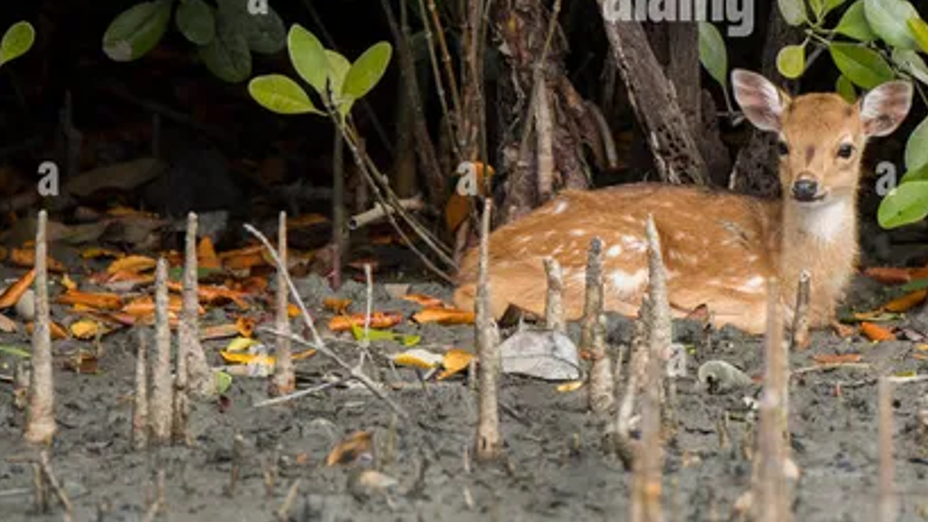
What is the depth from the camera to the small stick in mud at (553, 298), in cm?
559.4
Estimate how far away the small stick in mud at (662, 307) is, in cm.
491.0
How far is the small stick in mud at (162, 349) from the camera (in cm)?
472.3
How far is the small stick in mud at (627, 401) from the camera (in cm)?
464.1
